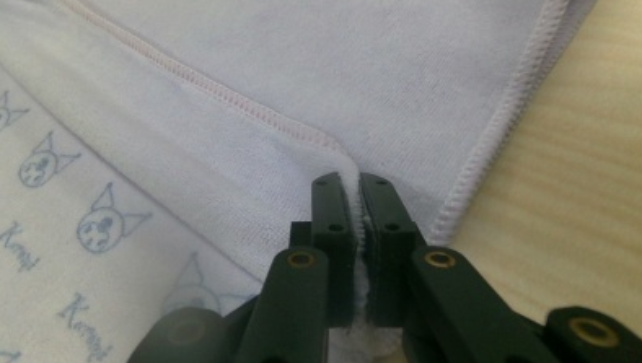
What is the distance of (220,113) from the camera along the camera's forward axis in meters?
0.154

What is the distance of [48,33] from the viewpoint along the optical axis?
0.684 ft

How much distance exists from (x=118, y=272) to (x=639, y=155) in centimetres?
17.8

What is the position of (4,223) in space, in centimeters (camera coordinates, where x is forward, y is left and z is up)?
(16.1, 14.6, -2.0)

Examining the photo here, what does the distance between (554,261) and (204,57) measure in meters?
0.167

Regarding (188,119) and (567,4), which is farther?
(188,119)

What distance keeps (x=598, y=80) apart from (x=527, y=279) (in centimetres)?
7.7

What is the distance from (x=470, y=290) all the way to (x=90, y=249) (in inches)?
5.51

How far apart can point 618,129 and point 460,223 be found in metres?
0.069

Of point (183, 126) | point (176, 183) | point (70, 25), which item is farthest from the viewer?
point (70, 25)

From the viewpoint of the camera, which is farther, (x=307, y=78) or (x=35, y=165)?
(x=35, y=165)

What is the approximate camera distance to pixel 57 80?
188mm

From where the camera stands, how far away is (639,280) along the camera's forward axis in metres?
0.095

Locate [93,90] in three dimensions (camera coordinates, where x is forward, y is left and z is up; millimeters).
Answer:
(180, 117, 47)

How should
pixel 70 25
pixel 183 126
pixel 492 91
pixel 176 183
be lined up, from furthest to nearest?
pixel 70 25
pixel 183 126
pixel 176 183
pixel 492 91

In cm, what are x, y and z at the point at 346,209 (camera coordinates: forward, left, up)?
(8.9, -0.6, -0.7)

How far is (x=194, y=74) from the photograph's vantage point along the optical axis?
169 millimetres

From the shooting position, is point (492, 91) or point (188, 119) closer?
point (492, 91)

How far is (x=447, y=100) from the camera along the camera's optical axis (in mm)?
117

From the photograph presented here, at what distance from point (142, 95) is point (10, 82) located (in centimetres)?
9.5

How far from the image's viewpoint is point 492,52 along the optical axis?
0.119 metres

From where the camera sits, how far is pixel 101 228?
142 mm

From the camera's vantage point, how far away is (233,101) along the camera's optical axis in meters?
0.154
